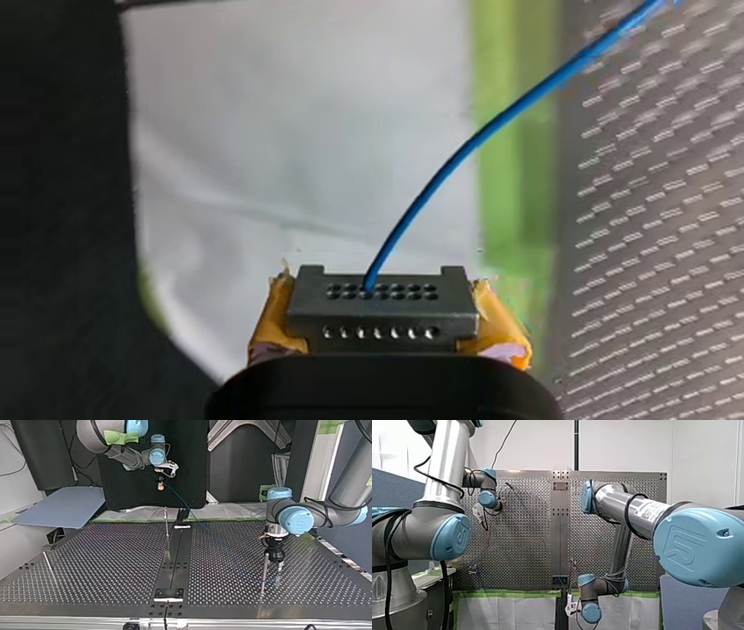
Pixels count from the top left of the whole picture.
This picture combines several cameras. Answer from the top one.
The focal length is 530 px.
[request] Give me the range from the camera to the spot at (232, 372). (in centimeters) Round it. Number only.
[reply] 64
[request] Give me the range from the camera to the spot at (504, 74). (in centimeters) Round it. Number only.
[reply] 33
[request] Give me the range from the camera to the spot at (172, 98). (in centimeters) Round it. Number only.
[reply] 45
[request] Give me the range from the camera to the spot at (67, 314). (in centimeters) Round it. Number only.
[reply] 50
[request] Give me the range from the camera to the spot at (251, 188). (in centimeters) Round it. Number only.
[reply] 47
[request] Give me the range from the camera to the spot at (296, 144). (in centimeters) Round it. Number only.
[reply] 42
